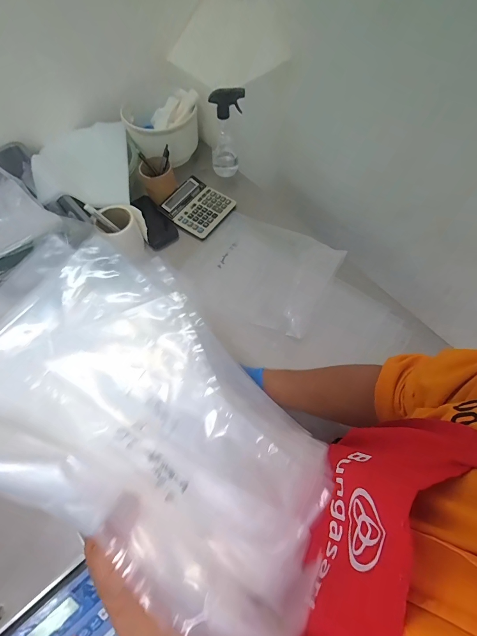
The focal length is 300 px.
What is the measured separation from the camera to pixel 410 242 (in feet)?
2.74

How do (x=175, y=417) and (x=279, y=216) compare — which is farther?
(x=279, y=216)

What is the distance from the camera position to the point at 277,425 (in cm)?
30.5

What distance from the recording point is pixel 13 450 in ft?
0.75

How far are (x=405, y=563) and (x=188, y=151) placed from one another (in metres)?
0.97

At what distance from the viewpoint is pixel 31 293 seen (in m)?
0.28

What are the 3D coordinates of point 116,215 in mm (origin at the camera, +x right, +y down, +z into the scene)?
(-290, -240, 729)

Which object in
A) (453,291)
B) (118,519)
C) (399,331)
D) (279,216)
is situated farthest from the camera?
(453,291)

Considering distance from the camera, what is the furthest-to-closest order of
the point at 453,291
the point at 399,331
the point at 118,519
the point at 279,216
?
the point at 453,291, the point at 279,216, the point at 399,331, the point at 118,519

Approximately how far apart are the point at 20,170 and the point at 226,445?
92.1 cm

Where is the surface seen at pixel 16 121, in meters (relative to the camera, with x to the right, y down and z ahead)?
(-0.602, -0.530, 0.846)

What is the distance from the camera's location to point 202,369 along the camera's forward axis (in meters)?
0.28

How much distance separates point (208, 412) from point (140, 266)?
50.5 cm

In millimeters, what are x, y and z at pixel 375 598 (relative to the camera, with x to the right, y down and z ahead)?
(94, 192, 198)

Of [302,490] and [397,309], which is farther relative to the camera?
[397,309]

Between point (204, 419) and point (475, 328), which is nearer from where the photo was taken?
point (204, 419)

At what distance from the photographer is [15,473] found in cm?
22.3

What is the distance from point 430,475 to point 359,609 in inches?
4.19

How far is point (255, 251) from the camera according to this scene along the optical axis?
0.75m

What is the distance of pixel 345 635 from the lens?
202mm

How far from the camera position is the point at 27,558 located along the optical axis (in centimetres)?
43.5

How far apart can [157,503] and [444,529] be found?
216 mm

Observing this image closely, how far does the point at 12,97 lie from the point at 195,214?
0.56m
